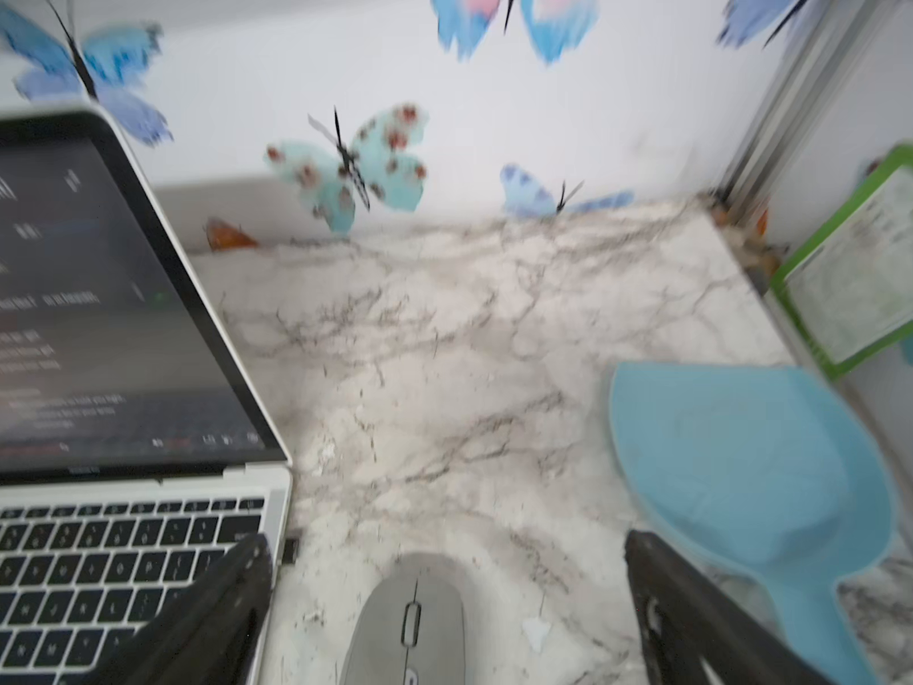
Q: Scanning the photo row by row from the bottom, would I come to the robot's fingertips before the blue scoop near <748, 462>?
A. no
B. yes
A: B.
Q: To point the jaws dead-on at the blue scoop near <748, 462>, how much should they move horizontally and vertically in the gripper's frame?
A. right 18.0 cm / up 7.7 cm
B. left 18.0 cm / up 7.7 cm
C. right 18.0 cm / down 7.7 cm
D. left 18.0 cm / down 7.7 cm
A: C.
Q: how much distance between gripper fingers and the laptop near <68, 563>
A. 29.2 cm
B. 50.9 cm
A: A.
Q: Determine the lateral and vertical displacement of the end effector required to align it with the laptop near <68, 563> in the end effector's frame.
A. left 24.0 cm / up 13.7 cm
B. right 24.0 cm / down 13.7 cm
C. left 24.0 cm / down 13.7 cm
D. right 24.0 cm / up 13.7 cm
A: C.
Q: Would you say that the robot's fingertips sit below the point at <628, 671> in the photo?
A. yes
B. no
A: B.
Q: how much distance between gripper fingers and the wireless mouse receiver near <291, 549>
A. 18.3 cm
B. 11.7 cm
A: A.
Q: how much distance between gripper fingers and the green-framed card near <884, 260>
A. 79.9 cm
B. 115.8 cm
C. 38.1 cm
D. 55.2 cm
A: C.
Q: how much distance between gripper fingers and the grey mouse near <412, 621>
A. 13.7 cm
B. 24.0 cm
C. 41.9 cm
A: A.
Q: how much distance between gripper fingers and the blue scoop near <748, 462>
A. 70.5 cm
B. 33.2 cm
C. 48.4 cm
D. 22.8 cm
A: D.
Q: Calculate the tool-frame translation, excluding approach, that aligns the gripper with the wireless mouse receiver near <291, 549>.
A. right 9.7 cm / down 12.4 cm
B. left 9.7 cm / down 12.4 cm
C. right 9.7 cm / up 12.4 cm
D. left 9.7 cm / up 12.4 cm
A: B.
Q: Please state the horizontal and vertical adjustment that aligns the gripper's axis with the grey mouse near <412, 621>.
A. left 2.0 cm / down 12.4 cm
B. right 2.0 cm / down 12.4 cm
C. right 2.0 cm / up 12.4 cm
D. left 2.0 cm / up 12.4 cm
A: A.
